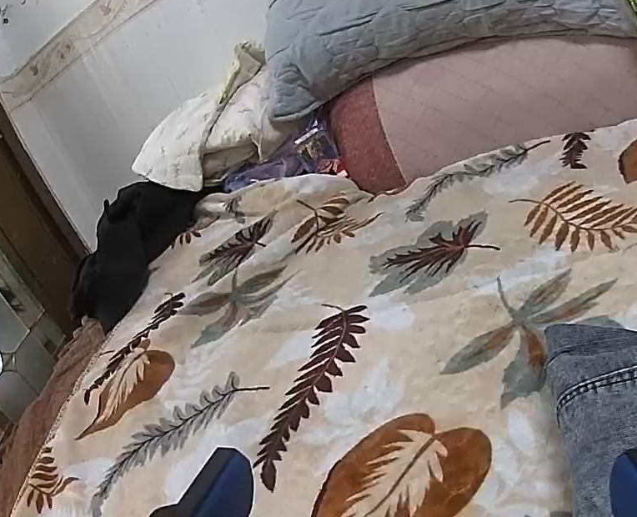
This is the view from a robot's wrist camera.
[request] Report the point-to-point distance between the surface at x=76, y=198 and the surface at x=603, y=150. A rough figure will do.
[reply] About 1.31 m.
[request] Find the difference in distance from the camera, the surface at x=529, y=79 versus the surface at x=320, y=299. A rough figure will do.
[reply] Looks like 0.09 m.
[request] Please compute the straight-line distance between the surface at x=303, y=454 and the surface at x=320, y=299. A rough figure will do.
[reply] Close to 0.22 m.
